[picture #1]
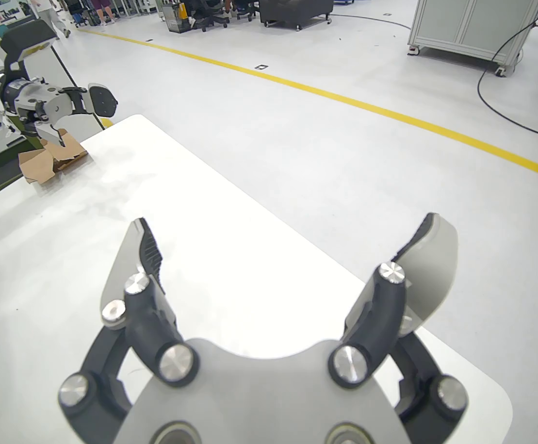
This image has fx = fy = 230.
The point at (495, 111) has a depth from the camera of 150cm.
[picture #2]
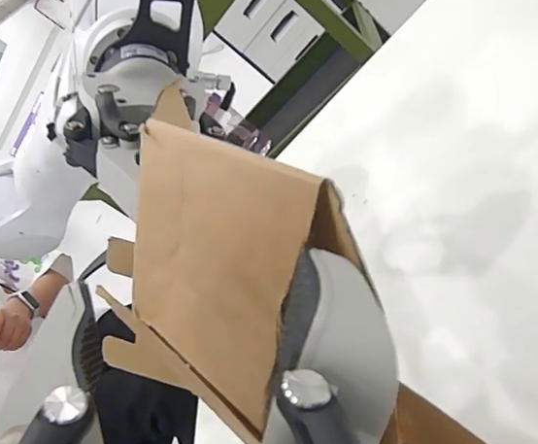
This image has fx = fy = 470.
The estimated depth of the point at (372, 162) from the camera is 46cm.
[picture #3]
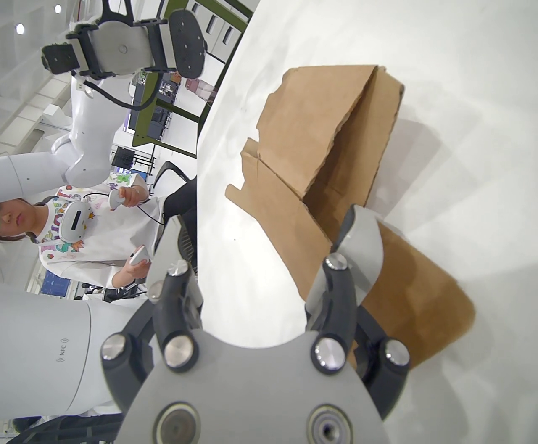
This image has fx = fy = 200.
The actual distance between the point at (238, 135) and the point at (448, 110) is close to 28cm.
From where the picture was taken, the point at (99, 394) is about 32cm away.
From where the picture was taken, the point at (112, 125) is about 37cm away.
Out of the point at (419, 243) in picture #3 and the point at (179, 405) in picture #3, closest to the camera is the point at (179, 405) in picture #3.
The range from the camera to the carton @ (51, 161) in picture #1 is 53cm.
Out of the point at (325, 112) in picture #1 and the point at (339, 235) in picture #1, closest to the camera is the point at (339, 235) in picture #1.
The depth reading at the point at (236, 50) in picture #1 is 260cm.
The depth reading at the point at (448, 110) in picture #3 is 10cm.
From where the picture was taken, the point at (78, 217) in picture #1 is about 48cm away.
